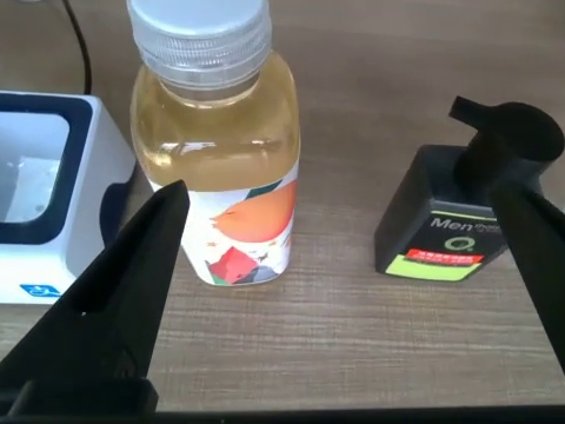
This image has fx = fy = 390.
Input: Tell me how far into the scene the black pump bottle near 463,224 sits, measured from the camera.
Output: 18 cm
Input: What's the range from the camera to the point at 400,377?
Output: 22 cm
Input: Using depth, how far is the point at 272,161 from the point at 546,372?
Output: 22 cm
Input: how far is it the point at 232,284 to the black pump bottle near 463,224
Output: 13 cm
